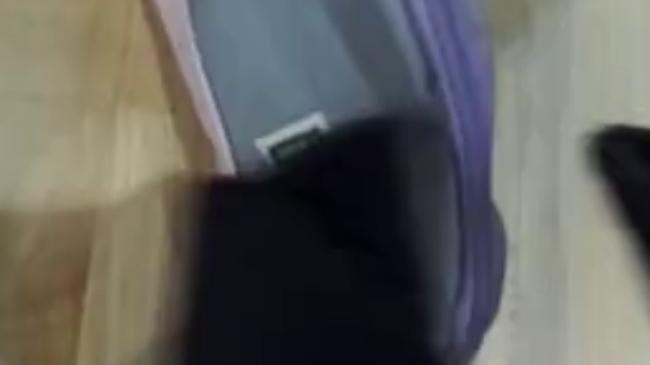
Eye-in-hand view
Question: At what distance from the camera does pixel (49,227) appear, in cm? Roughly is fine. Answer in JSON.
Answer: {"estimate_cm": 26}

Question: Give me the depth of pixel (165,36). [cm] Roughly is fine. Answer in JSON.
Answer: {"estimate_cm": 28}

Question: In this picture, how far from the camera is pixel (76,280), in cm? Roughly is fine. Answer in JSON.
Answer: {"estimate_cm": 26}

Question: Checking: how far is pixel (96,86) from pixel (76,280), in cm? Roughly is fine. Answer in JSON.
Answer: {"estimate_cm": 6}

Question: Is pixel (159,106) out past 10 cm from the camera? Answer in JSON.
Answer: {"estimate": true}

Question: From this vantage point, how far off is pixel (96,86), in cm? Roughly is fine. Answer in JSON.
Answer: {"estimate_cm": 27}

